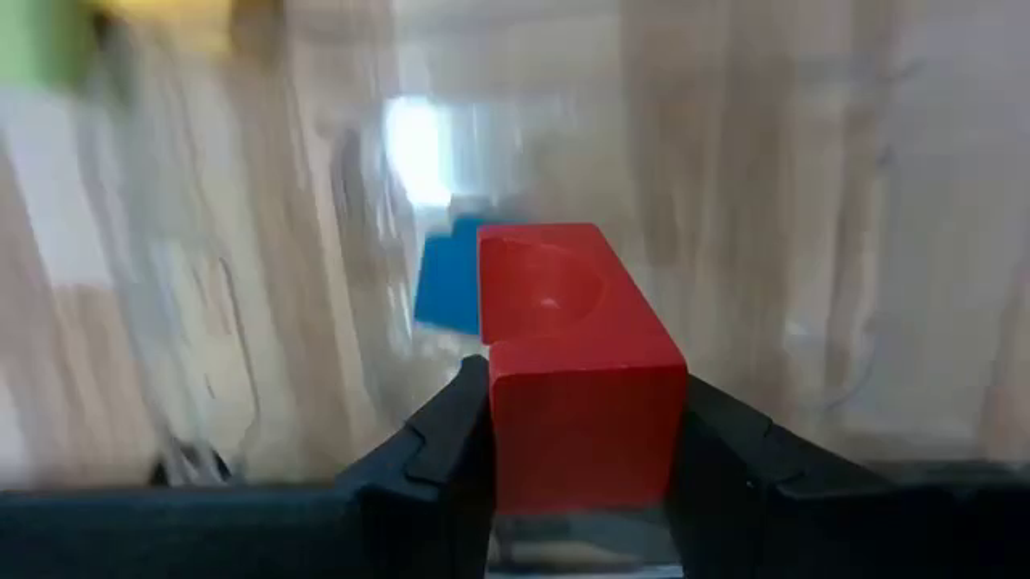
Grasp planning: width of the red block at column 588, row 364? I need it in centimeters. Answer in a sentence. Side to side, the width of the red block at column 588, row 364 is about 2.9 cm.
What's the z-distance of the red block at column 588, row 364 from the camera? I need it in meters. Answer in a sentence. Seen from the camera, the red block at column 588, row 364 lies at a depth of 0.077 m.
